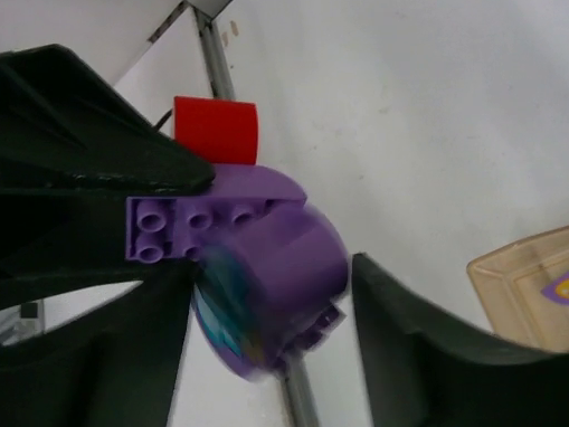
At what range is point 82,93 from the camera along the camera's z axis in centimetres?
16.1

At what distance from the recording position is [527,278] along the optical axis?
298mm

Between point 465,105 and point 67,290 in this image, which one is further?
point 465,105

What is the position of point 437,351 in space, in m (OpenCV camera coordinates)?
(0.024, 0.022, 0.069)

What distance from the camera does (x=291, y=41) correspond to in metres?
0.490

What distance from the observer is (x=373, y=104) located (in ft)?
1.329

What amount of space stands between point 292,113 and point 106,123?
332 millimetres

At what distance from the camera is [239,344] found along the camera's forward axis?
132mm

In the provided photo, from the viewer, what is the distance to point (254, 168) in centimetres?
16.6

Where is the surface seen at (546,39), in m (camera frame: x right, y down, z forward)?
(0.192, -0.127, 0.318)

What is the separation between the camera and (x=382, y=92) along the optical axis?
1.316ft

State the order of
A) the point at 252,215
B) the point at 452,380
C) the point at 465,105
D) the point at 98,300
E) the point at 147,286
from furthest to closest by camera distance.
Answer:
the point at 98,300, the point at 465,105, the point at 252,215, the point at 147,286, the point at 452,380

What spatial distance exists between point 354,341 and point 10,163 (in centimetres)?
30.9

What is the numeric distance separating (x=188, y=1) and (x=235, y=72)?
0.644ft

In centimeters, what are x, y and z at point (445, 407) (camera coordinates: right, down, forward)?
(2.2, 2.7, 6.0)

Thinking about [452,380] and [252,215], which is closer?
[452,380]

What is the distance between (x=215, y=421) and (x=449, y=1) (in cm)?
46.1

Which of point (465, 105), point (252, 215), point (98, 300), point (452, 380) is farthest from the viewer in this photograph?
point (98, 300)

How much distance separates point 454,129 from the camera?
1.150ft

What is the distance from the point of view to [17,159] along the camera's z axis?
0.417ft

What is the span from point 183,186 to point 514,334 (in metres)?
0.261

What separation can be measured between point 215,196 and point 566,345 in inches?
10.11

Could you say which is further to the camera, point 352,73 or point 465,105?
point 352,73
